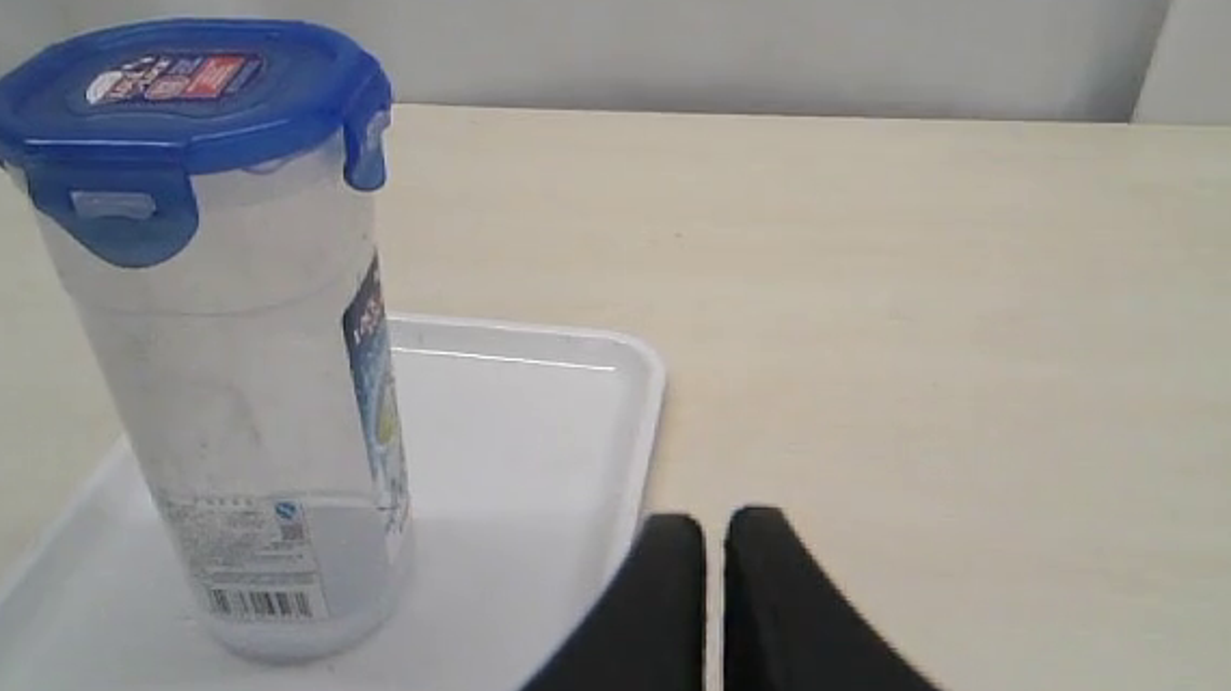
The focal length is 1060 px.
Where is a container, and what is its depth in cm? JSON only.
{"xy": [195, 160], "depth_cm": 22.7}
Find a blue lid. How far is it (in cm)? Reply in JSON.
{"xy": [128, 111], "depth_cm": 23.8}
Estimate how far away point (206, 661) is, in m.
0.342
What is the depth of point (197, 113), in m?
0.238
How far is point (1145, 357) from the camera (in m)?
0.489
